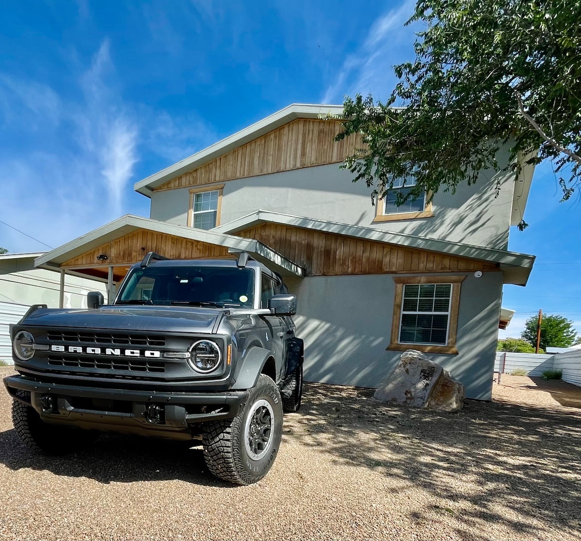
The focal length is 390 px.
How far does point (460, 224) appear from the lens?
998 centimetres

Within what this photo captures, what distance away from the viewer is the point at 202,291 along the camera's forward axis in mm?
4395

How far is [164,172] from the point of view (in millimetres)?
14383

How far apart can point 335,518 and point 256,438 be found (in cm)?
90

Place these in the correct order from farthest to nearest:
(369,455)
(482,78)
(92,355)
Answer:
(482,78), (369,455), (92,355)

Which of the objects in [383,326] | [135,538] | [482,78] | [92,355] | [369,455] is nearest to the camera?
[135,538]

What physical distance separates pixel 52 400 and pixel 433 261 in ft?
26.5

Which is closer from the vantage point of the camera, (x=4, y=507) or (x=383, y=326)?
(x=4, y=507)

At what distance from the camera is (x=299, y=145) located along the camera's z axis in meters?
12.6

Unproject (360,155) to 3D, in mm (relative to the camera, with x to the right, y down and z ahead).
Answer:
(1961, -3223, 11055)

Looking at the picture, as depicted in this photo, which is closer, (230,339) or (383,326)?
(230,339)

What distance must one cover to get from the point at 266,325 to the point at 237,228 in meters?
7.08

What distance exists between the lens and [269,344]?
421cm

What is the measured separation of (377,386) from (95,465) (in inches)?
276

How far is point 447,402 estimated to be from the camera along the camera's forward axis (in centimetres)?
732

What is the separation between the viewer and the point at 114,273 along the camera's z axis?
12891 millimetres

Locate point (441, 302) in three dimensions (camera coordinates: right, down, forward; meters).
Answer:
(3.51, 0.74, 9.18)

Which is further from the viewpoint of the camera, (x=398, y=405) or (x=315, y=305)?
(x=315, y=305)

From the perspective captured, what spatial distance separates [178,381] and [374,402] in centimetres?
570

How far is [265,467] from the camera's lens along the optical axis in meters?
3.51

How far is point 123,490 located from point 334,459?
212 centimetres

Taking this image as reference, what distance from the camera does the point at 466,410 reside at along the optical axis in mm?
7426

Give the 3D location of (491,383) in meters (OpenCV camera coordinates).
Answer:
(4.32, 2.43, 8.47)
